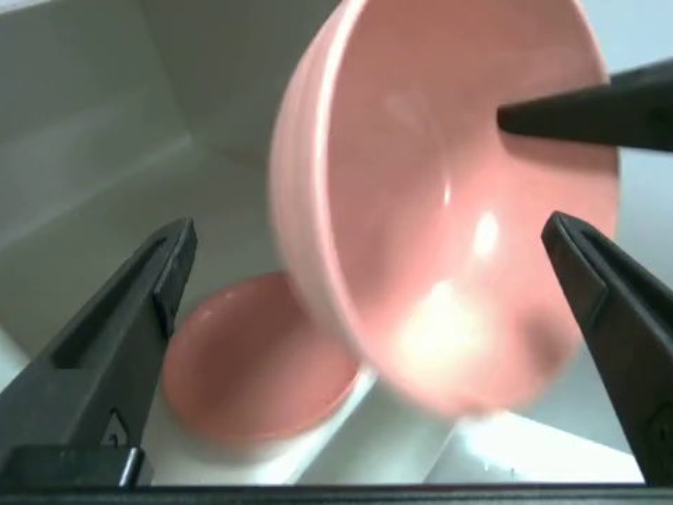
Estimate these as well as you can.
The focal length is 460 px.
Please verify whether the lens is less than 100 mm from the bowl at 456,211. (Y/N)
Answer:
N
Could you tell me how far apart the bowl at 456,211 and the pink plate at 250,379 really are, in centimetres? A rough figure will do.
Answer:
22 cm
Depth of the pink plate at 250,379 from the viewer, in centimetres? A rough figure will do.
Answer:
36 cm
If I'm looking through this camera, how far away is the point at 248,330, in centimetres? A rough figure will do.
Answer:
39 cm
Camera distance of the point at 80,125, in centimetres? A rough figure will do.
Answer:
61 cm
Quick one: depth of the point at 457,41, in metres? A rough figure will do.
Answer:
0.19 m
